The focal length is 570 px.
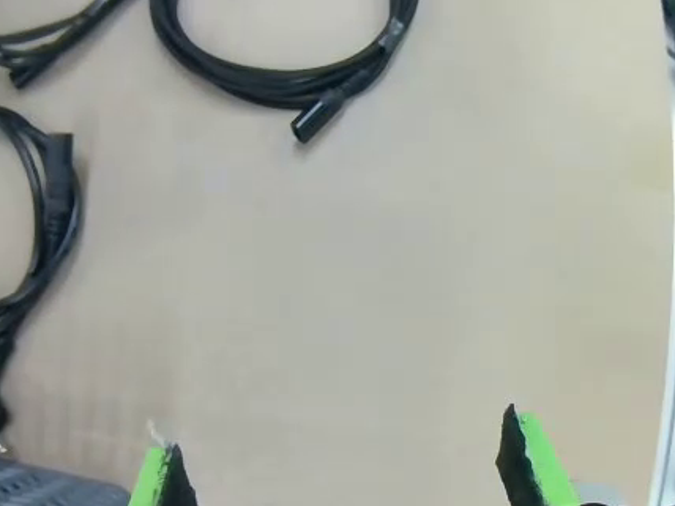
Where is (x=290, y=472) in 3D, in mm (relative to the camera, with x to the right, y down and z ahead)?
(-26, 121, 301)

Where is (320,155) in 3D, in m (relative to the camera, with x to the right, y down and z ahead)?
(-0.010, -0.056, 0.325)

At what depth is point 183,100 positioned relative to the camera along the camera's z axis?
0.329 m

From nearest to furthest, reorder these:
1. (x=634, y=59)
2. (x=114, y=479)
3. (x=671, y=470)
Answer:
(x=114, y=479)
(x=634, y=59)
(x=671, y=470)

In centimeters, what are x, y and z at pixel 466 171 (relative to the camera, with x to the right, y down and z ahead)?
(7.4, -4.8, 32.5)

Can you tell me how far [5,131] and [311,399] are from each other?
0.826 feet

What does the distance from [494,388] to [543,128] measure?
6.25 inches

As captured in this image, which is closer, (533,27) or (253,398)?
(253,398)

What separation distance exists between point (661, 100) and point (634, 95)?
0.022 meters

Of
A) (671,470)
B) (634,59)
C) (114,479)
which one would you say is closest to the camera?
(114,479)

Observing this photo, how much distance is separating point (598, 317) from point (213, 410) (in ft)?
0.754

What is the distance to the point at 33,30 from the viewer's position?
0.310 m

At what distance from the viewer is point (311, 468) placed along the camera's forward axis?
0.301m

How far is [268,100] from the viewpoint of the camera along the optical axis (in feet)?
1.064

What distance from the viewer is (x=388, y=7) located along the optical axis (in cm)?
33.8

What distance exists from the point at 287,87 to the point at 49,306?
0.190 metres

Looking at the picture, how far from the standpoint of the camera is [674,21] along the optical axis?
1.582 feet

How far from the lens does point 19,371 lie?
1.005ft

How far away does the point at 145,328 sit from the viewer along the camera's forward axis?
0.311 m

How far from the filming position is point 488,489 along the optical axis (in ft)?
0.985

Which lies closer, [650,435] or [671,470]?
[650,435]

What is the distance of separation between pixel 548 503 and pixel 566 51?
1.047ft
